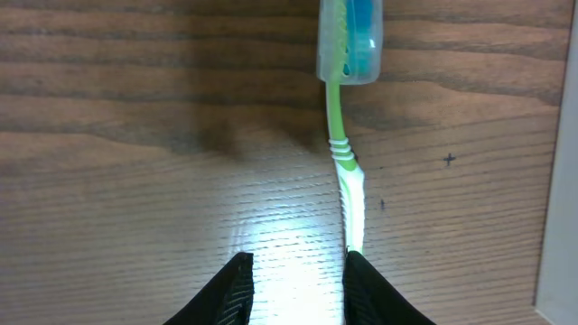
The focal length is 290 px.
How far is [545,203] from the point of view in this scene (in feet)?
0.490

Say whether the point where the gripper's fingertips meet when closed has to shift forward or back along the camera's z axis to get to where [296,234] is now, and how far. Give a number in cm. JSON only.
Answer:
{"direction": "forward", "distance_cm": 4.6}

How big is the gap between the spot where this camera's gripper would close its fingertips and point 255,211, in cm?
4.6

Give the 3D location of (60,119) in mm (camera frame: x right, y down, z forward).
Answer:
(-96, -18, 120)

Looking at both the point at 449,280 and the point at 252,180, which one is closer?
the point at 252,180

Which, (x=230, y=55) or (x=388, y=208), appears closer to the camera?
(x=230, y=55)

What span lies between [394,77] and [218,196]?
0.095 meters

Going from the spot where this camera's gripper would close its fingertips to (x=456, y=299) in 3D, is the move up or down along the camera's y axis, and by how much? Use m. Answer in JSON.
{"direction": "down", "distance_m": 0.041}

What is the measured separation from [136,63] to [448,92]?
0.134m

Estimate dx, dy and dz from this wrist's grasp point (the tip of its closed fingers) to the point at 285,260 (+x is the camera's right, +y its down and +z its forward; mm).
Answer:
(-2, 14, 49)

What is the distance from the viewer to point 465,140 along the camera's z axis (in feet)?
0.451

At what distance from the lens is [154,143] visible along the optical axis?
0.126 metres

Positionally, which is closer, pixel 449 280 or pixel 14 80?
pixel 14 80

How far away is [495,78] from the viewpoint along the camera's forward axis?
5.18 inches

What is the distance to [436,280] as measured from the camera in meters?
0.155

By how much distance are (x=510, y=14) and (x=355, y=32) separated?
7.4 centimetres

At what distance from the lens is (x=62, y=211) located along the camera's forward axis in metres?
0.129

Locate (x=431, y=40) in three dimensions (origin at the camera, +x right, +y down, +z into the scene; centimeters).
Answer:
(6.0, -5.3, 12.5)

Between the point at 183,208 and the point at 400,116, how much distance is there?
107 mm

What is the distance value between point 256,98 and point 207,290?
80 millimetres

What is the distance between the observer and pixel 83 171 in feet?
0.414

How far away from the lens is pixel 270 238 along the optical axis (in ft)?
0.463

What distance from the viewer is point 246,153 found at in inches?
5.14

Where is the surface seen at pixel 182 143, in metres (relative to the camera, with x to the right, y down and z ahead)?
(-0.047, -0.008, 0.127)

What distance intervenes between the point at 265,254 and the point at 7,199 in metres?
0.116
